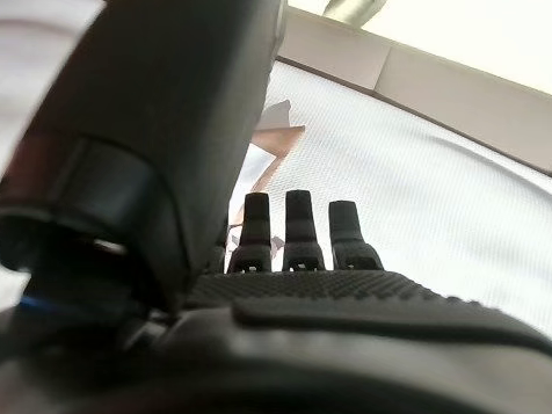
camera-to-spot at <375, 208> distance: 35.5 centimetres
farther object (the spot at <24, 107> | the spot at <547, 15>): the spot at <547, 15>
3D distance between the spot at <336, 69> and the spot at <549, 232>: 28.8 centimetres
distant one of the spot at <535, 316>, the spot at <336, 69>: the spot at <336, 69>
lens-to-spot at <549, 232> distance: 36.2 centimetres
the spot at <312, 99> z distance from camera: 40.8 centimetres
